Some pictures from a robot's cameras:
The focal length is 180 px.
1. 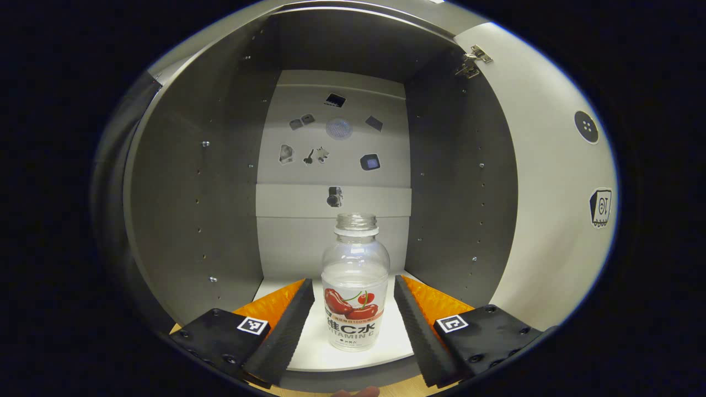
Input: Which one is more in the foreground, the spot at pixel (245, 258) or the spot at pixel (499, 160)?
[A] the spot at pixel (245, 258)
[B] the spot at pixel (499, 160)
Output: [B]
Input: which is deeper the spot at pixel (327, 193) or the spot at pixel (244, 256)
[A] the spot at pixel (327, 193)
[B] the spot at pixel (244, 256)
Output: [A]
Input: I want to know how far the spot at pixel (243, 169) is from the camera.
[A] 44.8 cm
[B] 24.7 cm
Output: [B]
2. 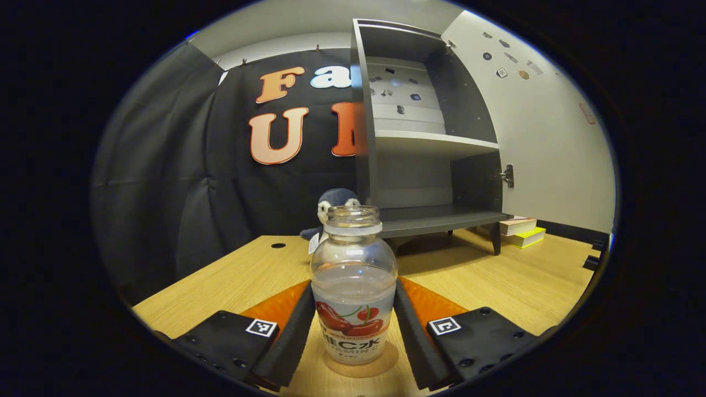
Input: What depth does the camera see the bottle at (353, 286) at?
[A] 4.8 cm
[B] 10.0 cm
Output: [B]
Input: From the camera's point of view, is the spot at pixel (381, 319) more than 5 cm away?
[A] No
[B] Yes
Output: [B]
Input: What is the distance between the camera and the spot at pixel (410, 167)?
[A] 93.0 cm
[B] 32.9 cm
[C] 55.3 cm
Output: [C]
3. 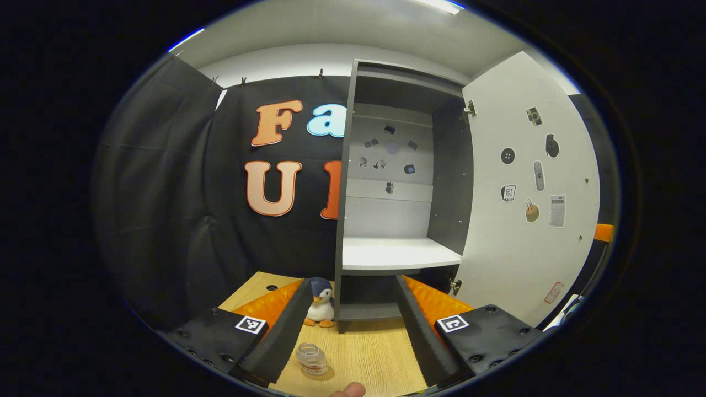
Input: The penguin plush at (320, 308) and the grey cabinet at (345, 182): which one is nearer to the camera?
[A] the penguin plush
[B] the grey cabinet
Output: [B]
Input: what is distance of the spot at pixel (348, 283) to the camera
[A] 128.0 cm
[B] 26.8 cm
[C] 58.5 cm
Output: [C]
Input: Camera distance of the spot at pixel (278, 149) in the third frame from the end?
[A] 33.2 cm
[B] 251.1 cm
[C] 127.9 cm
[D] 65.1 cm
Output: [A]
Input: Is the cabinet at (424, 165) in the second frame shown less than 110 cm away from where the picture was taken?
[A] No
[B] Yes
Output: [B]
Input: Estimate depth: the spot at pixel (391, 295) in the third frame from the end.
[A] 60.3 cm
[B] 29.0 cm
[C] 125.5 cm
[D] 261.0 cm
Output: [B]
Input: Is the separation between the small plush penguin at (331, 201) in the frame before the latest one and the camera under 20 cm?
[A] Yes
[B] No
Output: [B]
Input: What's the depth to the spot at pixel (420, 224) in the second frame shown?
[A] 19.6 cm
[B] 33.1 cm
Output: [B]
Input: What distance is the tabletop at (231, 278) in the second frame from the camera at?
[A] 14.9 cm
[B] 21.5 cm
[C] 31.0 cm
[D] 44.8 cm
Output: [C]
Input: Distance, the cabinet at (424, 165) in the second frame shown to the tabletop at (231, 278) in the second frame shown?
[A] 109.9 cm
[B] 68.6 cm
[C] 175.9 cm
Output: [B]
